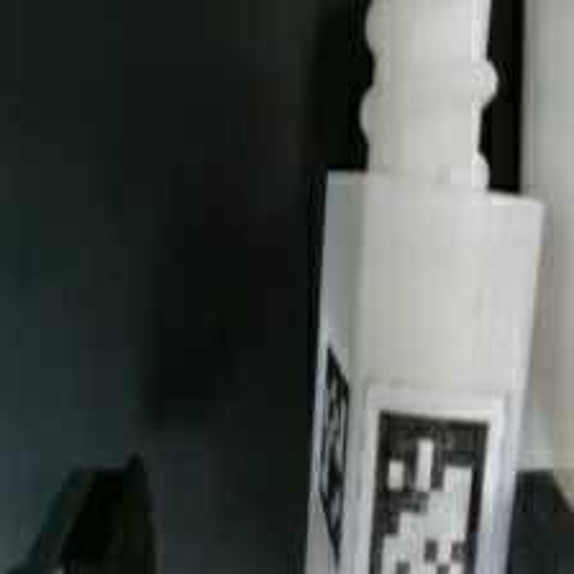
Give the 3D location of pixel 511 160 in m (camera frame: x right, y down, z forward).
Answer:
(0.052, -0.016, 0.096)

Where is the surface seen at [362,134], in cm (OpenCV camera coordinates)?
(1.6, -1.9, 9.1)

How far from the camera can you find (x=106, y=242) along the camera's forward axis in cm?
8.7

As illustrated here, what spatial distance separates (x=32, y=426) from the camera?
0.291ft

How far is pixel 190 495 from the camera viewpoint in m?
0.09

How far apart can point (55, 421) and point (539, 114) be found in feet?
0.36

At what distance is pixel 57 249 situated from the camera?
0.282 feet

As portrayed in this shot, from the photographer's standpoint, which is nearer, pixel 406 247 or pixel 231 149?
pixel 406 247

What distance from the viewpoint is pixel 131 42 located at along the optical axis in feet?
0.28

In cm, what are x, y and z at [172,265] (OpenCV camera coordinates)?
(-2.6, -0.2, 8.9)

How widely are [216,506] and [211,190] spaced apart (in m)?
0.04

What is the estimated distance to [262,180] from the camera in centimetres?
9.0

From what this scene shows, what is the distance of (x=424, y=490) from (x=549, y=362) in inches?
1.45

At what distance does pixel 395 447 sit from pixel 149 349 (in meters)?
0.05

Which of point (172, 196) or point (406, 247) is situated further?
point (172, 196)

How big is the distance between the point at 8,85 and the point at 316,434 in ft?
0.25

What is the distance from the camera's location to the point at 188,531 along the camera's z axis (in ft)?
0.31

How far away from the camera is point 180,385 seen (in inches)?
3.61

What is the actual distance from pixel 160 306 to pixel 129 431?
1.8 centimetres

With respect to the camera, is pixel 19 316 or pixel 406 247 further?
pixel 19 316

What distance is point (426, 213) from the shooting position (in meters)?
0.06
